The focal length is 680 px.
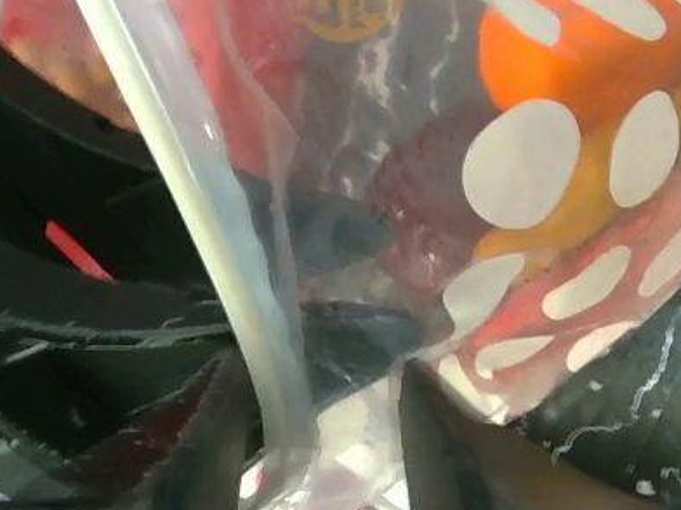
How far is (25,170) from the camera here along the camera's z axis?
0.157 meters

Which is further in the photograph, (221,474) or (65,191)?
(65,191)

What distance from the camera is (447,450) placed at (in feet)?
0.302

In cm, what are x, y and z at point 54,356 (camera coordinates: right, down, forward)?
(-6.0, 2.1, 14.0)

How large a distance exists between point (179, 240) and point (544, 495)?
0.115m

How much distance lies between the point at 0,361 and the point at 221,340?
4.4 cm

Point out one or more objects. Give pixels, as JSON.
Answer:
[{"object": "zip strip", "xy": [143, 117]}]

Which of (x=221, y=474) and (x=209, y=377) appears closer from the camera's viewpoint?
(x=221, y=474)

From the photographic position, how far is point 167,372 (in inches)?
5.59

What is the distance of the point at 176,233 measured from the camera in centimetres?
16.7

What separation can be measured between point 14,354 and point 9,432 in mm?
16

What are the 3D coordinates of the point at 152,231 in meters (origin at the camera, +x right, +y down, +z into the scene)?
(-0.047, -0.006, 0.168)

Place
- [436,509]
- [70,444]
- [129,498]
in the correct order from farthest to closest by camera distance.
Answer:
1. [70,444]
2. [436,509]
3. [129,498]

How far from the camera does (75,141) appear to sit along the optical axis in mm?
155

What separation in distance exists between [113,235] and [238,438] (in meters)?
0.072

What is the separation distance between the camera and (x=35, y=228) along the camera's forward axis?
6.31 inches

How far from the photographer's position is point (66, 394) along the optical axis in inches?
5.68

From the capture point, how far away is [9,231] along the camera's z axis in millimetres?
155
